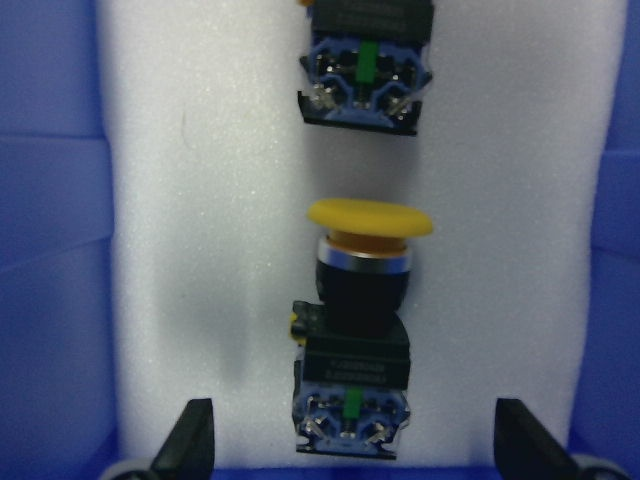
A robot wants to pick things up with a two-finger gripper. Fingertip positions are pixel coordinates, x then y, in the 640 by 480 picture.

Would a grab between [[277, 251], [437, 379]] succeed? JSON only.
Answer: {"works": true}

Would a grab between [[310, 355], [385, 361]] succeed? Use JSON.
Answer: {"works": false, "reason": "too_narrow"}

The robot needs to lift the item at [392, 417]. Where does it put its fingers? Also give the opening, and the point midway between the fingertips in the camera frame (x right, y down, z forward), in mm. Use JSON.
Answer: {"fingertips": [[262, 301], [434, 328]], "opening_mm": 61, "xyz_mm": [9, 25, 160]}

